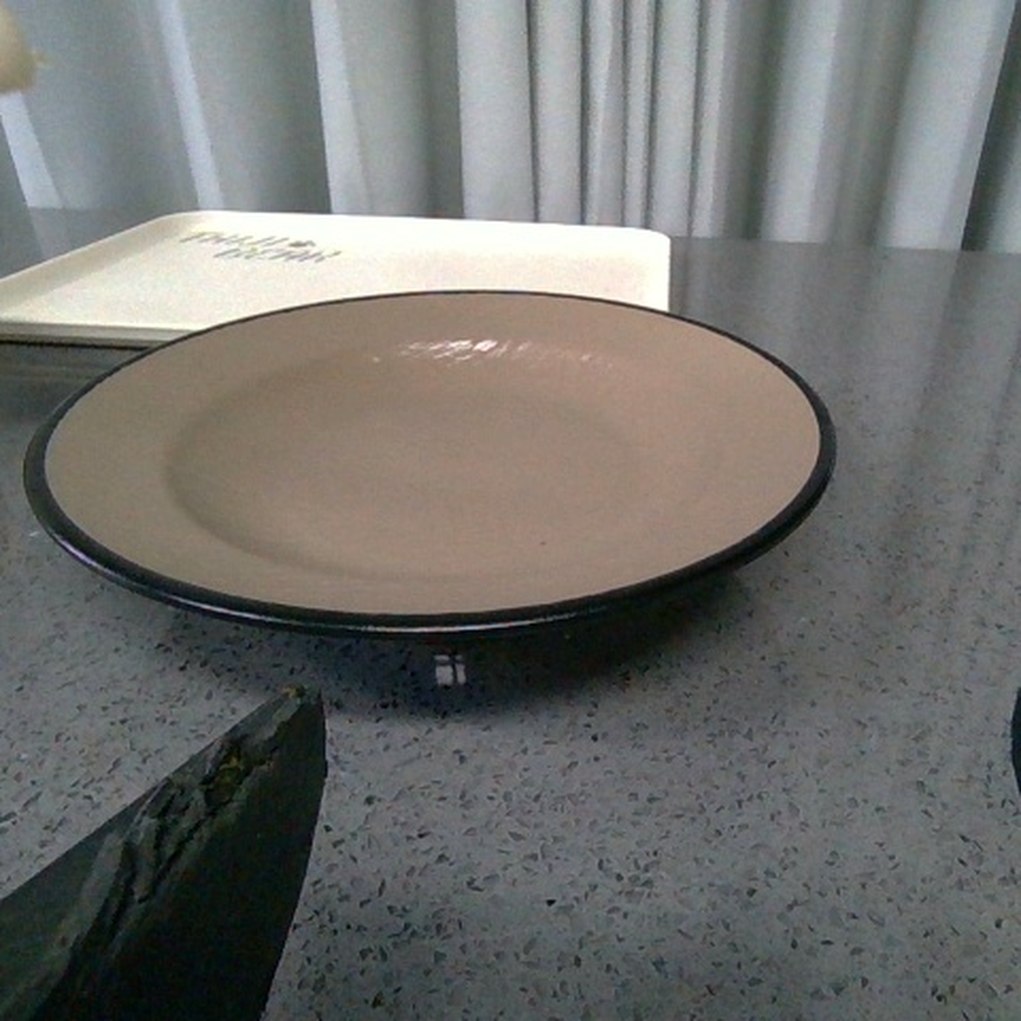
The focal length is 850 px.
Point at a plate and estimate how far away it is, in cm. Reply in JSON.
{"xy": [456, 462], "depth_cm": 28.0}
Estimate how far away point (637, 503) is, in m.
0.257
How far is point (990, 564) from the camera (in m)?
0.271
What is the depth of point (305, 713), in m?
0.092
